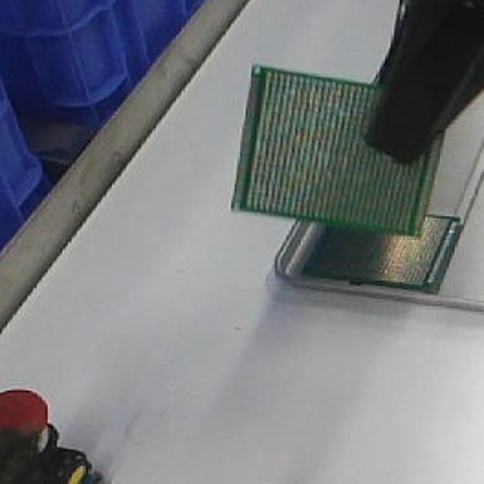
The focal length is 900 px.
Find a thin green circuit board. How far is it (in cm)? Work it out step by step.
Position in the image: (308, 167)
Endpoints: (243, 137), (435, 169)
Span in the image = √((435 - 243)² + (169 - 137)²) = 195 px
Actual span ≈ 7.7 cm
Depth = focal length × actual span / span in the image = 900 × 7.7 / 195 = 35.5 cm
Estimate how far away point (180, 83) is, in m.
0.652
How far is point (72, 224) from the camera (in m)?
0.566
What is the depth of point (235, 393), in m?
0.458
